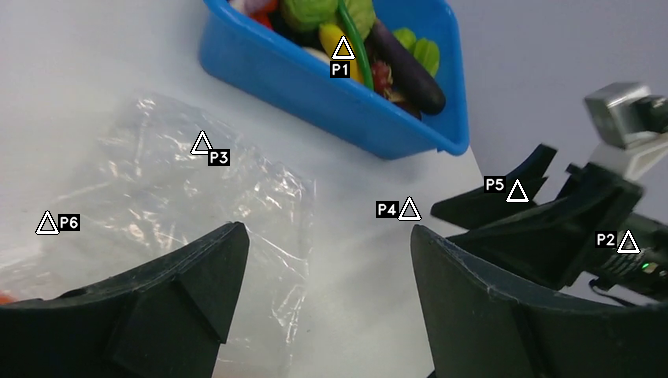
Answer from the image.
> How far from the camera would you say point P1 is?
46.0 centimeters
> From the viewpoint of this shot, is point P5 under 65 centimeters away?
yes
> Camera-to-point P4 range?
56.7 centimeters
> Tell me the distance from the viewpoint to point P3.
38.1 centimeters
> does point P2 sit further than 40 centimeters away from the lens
no
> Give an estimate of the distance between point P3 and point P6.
15.8 centimeters
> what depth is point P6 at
27.9 centimeters
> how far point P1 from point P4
27.0 centimeters
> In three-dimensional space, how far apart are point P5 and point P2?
9.1 centimeters
